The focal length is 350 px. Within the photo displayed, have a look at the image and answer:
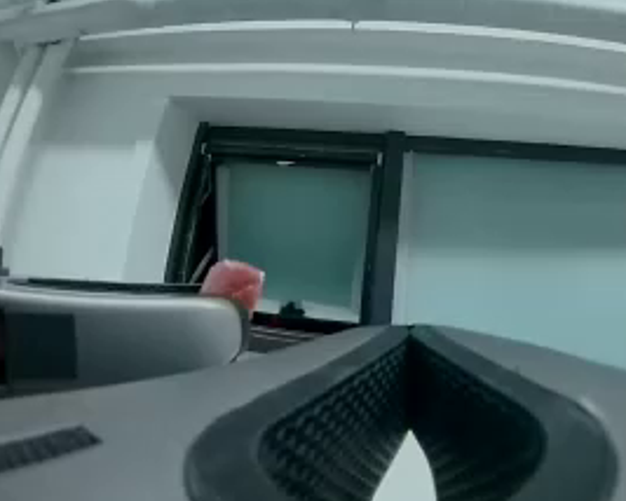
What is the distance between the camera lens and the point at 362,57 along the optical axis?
3.876ft

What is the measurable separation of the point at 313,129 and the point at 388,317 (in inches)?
33.01

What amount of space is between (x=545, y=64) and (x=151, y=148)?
1.555m

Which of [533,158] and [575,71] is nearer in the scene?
[575,71]

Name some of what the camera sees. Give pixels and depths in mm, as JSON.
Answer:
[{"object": "meat", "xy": [230, 286], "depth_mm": 144}]

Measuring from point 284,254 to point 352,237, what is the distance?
0.328 meters

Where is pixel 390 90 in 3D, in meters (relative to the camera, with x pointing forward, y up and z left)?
(1.148, 0.564, -0.260)

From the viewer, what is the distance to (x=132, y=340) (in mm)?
113

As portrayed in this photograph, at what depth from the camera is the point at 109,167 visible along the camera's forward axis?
1402 mm

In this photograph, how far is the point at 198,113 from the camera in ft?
4.981

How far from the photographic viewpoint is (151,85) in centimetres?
140.6

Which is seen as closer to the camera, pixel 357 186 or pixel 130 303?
pixel 130 303

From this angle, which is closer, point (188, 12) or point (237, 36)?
point (188, 12)

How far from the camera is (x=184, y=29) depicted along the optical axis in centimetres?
124.7

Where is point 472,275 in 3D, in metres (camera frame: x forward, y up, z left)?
(1.348, -0.119, -0.626)

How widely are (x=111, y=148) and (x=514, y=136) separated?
167.4cm

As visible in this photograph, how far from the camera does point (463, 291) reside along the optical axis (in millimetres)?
1354

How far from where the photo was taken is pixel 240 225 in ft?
5.748
